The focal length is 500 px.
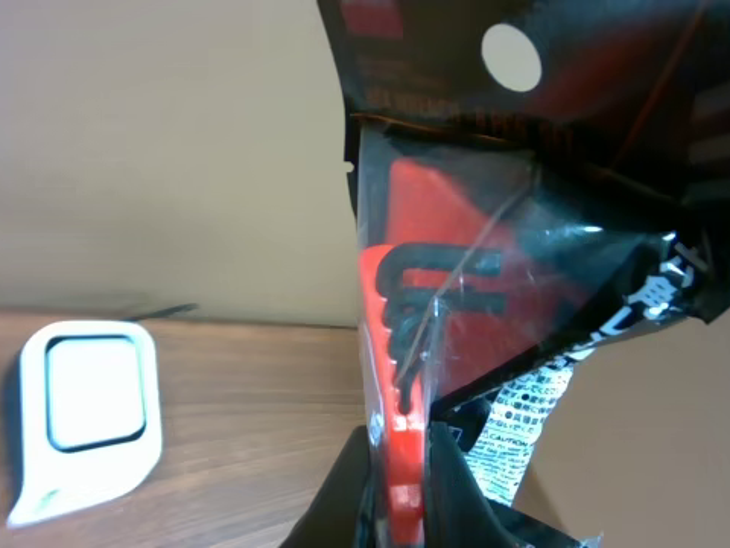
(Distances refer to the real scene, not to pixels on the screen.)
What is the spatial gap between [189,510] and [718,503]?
640 mm

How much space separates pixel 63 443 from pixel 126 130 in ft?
0.717

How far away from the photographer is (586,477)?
0.744 metres

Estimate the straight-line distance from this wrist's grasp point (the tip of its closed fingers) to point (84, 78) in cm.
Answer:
32.1

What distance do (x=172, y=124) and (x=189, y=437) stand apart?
292 mm

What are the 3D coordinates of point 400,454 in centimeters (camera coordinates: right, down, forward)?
(0.6, 2.8, 7.6)

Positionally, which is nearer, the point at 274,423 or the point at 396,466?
the point at 396,466

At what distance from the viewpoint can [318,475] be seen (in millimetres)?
558

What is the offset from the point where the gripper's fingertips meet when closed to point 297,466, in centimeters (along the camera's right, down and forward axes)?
(-8.0, 17.7, 45.2)

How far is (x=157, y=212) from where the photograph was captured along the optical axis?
1.416 ft

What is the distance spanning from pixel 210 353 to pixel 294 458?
0.149m

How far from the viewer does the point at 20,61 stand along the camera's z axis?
293mm

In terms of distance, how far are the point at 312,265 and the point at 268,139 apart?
0.712ft

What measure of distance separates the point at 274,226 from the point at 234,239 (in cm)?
4.1

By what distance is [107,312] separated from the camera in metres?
0.511

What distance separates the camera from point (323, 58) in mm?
360

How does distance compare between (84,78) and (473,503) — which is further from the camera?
(84,78)

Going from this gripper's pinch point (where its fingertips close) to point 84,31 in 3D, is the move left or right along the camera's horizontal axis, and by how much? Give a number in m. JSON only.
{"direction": "left", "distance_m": 0.165}

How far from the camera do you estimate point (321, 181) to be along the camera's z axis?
477mm

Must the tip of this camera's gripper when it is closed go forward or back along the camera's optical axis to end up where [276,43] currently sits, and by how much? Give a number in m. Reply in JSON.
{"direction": "forward", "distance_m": 0.242}

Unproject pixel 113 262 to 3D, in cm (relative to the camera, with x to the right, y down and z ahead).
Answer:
(-22.6, -1.0, 46.2)

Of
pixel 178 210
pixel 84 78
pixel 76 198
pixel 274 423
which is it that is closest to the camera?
pixel 84 78

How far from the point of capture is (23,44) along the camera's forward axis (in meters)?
0.286

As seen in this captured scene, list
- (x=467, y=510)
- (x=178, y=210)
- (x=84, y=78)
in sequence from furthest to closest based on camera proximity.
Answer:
(x=178, y=210) > (x=84, y=78) > (x=467, y=510)

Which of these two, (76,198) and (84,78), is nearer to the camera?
(84,78)

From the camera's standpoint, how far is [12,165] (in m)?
0.345

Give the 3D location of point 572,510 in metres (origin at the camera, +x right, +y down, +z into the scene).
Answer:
(0.329, 0.374, 0.751)
